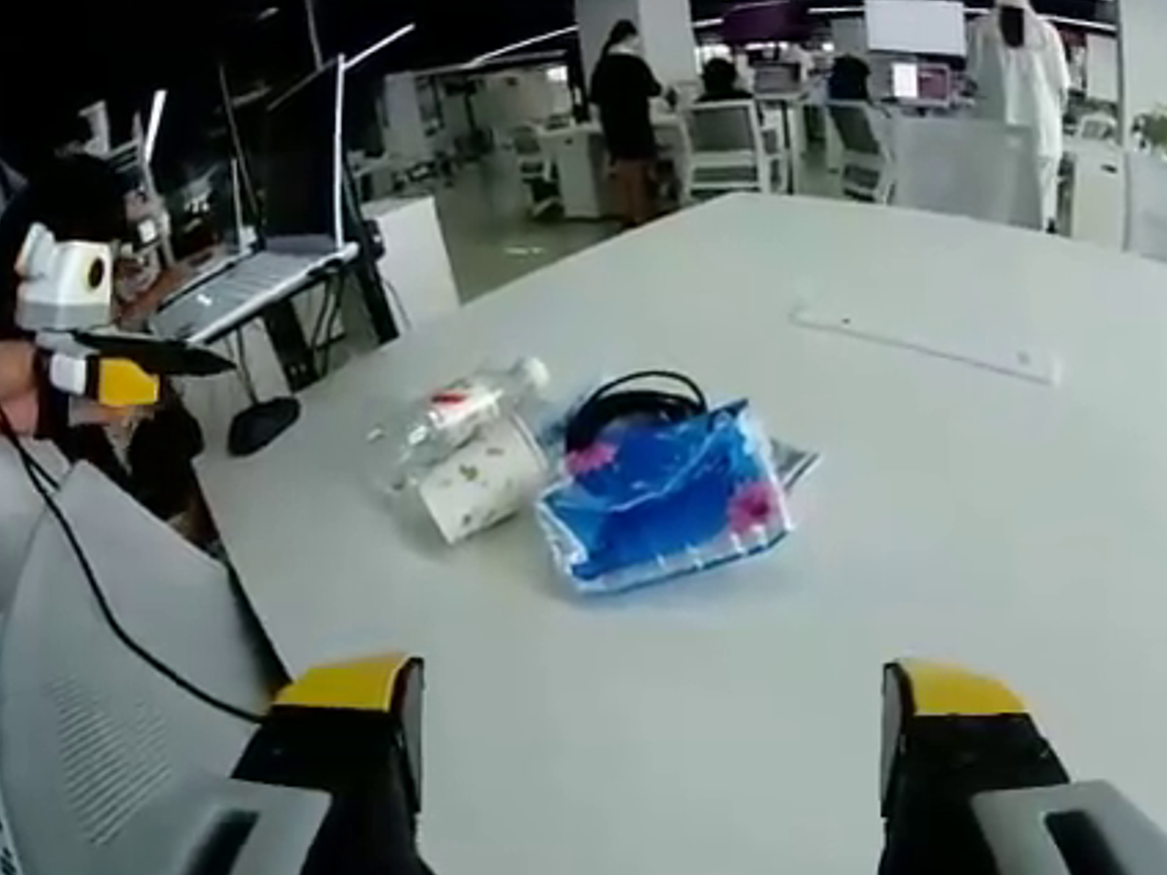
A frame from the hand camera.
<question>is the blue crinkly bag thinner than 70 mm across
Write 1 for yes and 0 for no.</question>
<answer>0</answer>
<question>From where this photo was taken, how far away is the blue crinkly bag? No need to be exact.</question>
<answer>Roughly 332 mm.</answer>
